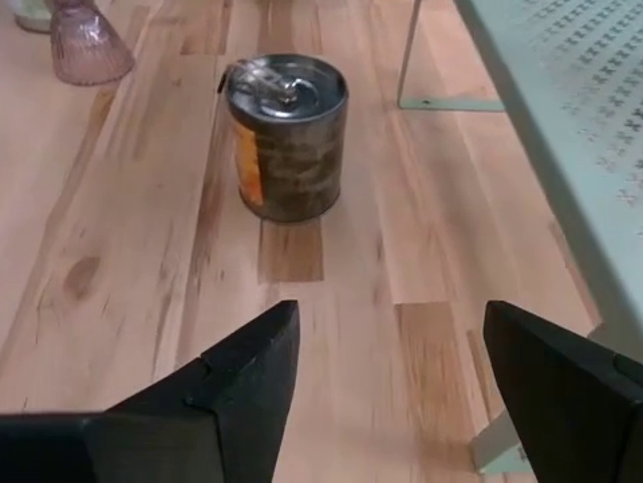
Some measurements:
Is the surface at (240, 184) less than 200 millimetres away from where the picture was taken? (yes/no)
No.

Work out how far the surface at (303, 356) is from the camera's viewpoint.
Around 256 millimetres.

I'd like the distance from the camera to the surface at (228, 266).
Around 293 millimetres.

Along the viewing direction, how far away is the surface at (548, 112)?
Around 159 millimetres.

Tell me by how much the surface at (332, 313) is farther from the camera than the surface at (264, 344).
Around 194 millimetres.

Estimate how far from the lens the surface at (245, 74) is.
Around 274 millimetres.

